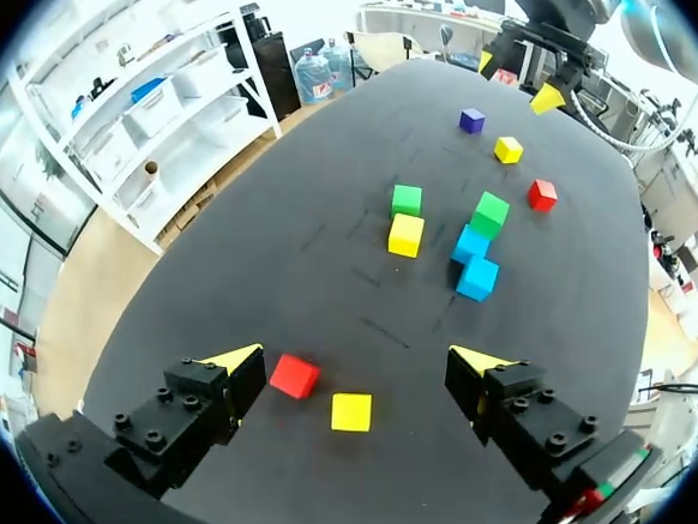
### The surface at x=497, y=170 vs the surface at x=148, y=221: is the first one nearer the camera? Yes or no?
Yes

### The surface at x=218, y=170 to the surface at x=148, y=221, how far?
Approximately 61.3 cm

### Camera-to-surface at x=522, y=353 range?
Approximately 19.9 cm

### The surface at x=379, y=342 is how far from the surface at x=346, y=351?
Approximately 3.3 cm

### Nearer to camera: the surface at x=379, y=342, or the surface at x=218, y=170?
The surface at x=379, y=342

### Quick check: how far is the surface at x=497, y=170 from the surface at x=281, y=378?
Approximately 37.3 cm

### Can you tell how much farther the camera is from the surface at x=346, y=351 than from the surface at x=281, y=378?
Approximately 3.4 cm

